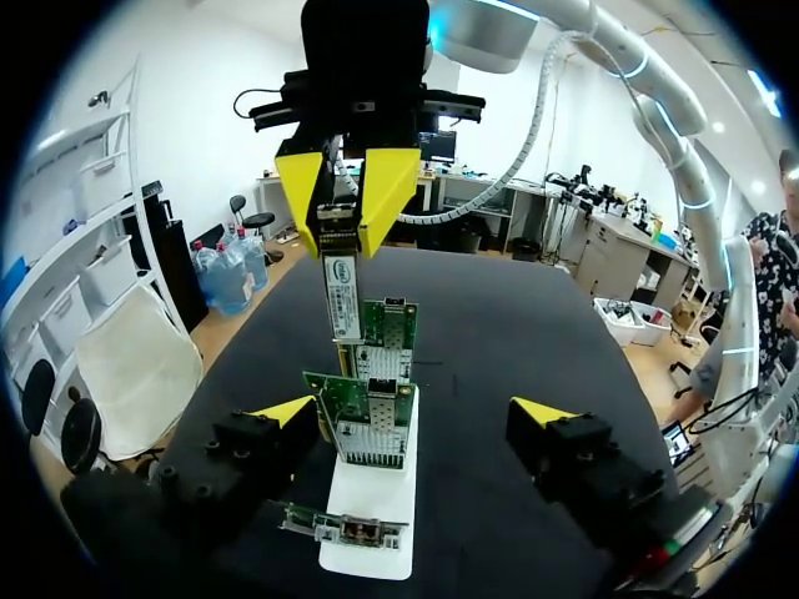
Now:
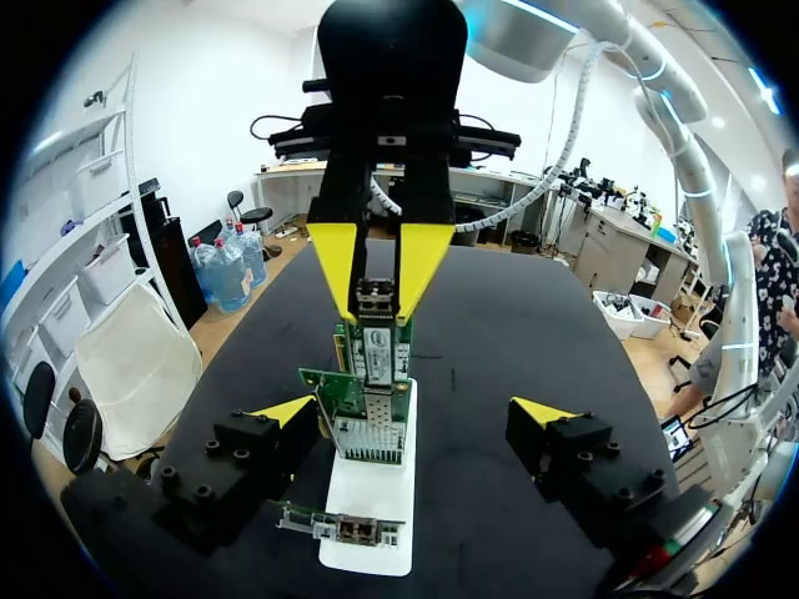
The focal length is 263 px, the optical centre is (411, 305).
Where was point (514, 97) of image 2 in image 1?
[516, 105]
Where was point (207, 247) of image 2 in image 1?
[209, 251]
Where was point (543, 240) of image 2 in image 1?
[544, 247]
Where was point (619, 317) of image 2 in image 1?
[620, 324]
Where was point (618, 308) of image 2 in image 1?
[619, 315]
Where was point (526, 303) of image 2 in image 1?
[527, 310]
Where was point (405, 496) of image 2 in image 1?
[406, 499]
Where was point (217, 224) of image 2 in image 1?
[219, 228]
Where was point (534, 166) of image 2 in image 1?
[536, 174]
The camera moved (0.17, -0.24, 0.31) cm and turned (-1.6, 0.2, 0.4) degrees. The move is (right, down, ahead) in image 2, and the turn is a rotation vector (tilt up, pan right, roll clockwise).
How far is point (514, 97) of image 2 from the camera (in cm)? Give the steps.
Same point in image 1: (516, 105)
Lens distortion: too large to triangulate
Depth by eye ≈ 196.1 cm
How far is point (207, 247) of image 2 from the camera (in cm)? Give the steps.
Same point in image 1: (209, 251)
Lens distortion: too large to triangulate
Depth by eye ≈ 141.1 cm
